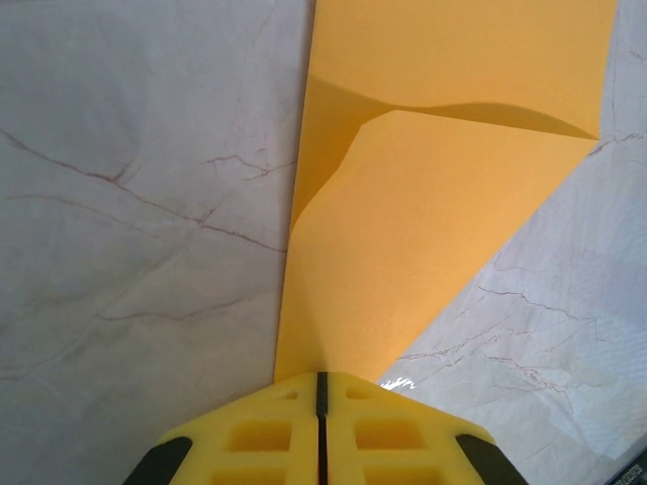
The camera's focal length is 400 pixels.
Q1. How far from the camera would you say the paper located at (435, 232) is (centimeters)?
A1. 9.8

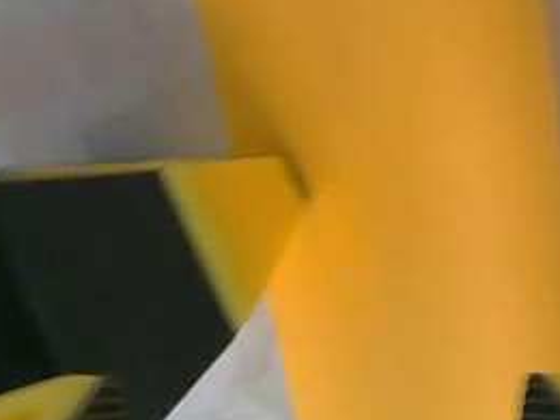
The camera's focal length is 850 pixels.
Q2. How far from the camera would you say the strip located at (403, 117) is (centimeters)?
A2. 17.8

